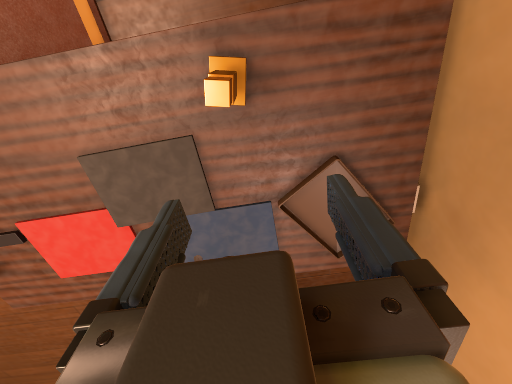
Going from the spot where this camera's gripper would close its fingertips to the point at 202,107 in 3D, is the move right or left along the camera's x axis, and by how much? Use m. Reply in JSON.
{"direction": "left", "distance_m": 0.144}

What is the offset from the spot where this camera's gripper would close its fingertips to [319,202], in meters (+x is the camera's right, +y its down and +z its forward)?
(0.214, 0.026, 0.638)

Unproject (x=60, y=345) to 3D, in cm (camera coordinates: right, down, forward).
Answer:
(-172.1, 135.2, 208.9)

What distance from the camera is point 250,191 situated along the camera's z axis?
0.78m

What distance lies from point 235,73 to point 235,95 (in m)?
0.04

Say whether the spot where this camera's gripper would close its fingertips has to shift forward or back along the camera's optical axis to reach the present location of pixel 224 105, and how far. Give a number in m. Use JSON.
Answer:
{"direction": "forward", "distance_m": 0.264}

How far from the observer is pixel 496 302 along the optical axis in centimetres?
64.0

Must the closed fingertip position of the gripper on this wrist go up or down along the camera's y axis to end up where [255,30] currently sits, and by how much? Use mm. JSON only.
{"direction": "up", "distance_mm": 389}

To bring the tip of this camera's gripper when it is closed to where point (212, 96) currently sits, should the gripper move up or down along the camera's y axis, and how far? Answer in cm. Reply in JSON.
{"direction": "up", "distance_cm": 17.6}

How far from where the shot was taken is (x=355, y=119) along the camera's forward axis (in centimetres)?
66.5

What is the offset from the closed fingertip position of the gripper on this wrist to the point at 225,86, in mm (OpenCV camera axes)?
(-52, -190, 249)

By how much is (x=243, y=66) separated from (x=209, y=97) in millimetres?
216

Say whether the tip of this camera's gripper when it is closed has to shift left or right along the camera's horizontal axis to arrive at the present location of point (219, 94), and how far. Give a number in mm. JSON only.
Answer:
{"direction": "left", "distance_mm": 63}

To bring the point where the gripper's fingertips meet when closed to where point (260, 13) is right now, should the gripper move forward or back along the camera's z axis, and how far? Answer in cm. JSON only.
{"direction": "forward", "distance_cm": 38.4}

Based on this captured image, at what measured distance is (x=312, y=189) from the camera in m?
0.77

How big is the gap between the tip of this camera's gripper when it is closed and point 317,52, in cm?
57.1

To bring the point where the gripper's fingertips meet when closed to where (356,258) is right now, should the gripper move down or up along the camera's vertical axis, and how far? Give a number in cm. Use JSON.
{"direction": "down", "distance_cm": 2.2}

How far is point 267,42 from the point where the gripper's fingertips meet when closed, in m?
0.55

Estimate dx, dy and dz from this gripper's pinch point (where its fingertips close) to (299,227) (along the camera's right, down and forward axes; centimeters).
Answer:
(15.7, 11.9, 69.6)
